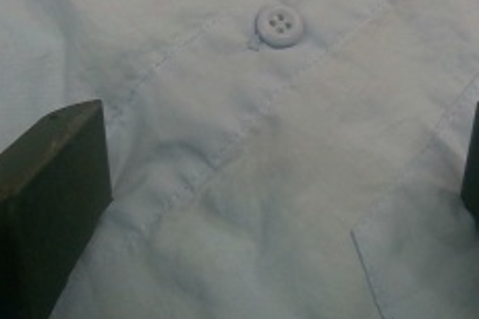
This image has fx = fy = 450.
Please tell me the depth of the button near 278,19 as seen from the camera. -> From the lens, the button near 278,19 is about 12.6 centimetres away.
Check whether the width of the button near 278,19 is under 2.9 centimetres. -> yep
